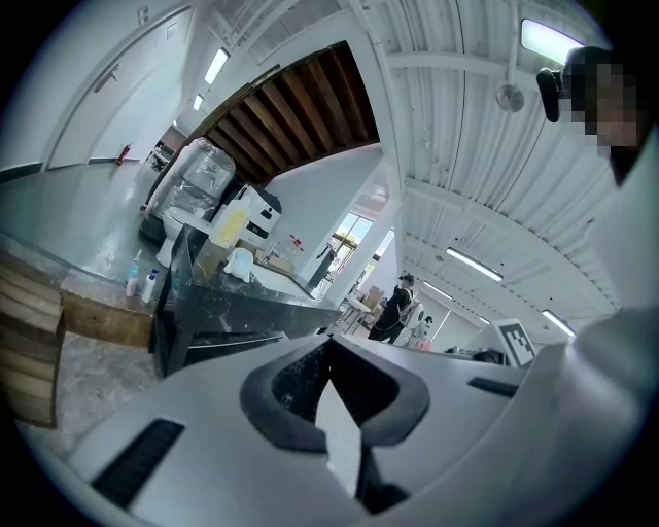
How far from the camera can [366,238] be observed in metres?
2.37

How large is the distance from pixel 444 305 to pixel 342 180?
184.81 inches

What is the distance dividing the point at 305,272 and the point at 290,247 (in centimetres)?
31.7

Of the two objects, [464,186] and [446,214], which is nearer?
[464,186]

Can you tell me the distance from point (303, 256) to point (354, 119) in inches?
68.32

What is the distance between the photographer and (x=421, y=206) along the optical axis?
2453 mm

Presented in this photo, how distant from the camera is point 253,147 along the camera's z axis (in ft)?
6.07

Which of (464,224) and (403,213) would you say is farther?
(403,213)

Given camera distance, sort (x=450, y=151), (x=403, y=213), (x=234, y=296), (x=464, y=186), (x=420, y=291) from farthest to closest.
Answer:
(x=420, y=291) → (x=403, y=213) → (x=464, y=186) → (x=450, y=151) → (x=234, y=296)

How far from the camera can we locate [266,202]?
1659 mm

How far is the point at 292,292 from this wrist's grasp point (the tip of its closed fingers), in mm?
698

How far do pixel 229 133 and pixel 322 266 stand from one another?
2.33m

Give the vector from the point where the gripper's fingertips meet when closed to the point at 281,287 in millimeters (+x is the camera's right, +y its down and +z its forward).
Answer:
(-242, 74, 622)

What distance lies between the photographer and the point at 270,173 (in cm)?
228.8

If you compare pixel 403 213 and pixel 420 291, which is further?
pixel 420 291

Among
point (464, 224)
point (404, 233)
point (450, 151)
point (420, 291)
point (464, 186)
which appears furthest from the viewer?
point (420, 291)

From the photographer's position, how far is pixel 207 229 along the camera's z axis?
1.06m

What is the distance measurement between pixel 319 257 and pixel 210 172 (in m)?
1.64

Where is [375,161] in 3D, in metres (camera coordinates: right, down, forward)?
(0.574, -1.270, 1.720)

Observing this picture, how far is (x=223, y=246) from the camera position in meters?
0.64

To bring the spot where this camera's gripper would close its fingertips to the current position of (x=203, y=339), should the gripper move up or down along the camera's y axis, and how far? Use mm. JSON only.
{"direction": "down", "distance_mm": 344}

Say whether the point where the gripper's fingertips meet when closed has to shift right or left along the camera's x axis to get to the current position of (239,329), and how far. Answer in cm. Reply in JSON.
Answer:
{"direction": "left", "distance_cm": 30.8}

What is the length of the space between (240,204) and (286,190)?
1.69 m

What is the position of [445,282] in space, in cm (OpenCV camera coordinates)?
(340.8, 61.9, 395.6)

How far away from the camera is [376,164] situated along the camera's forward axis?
1.70 m

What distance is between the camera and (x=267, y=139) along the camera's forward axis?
1.75 m

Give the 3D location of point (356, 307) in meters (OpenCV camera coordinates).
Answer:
(0.548, 0.928, 3.057)
